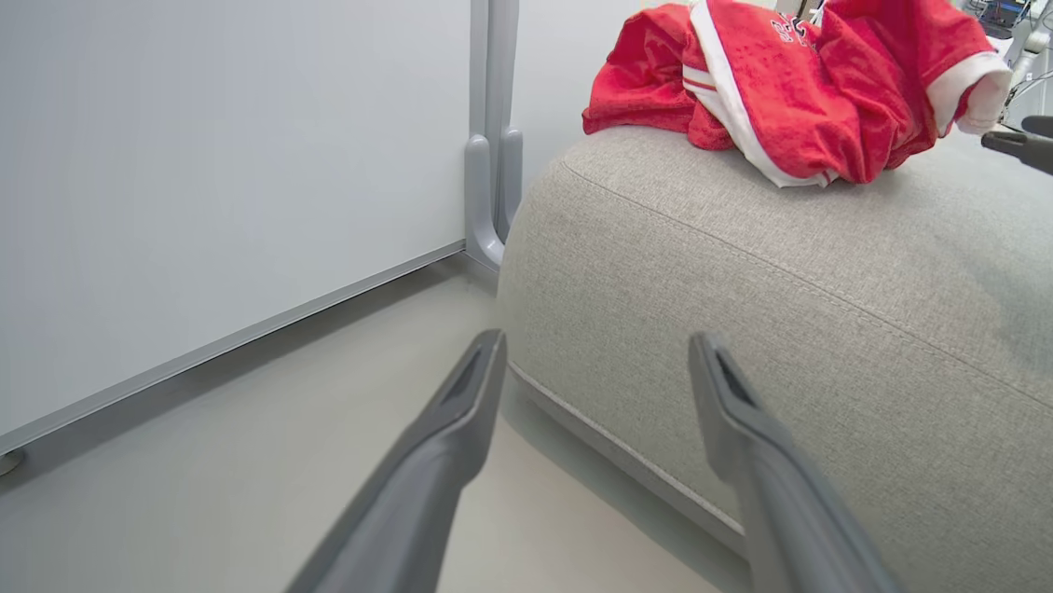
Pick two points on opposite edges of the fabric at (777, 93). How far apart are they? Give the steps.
Real size ≈ 32.6 cm
Edges: (592, 93), (1005, 93)
Size in pixels = 1005 − 592 = 413 px
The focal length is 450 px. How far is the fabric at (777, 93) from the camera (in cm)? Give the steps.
Depth = focal length × real size / size in pixels = 450 × 32.6 / 413 = 35.5 cm
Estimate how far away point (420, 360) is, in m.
0.625
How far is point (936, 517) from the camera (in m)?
0.288
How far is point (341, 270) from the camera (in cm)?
57.8
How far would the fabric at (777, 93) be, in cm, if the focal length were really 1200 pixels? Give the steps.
Depth = focal length × real size / size in pixels = 1200 × 32.6 / 413 = 94.7 cm
